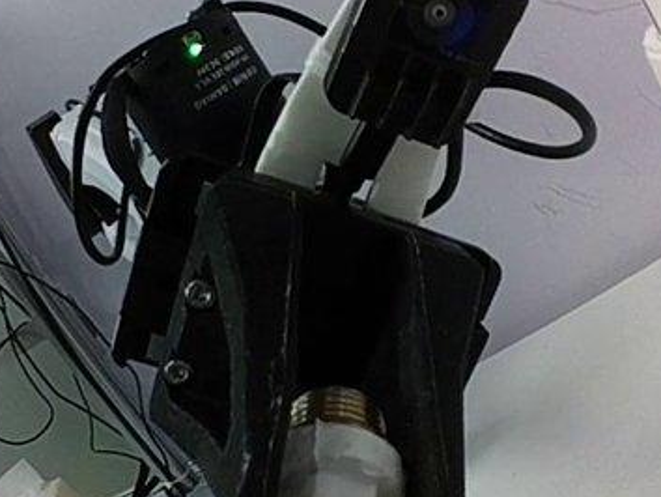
camera-to-surface at (542,454) distance:
0.50 m
3D distance between the surface at (68,462) and the surface at (8,206):
0.38 m
the surface at (568,303) distance to camera:
0.69 m
range to the surface at (68,462):
0.83 m
the surface at (23,260) range from camera:
0.68 m
the surface at (14,380) / the surface at (542,454) distance:
0.67 m
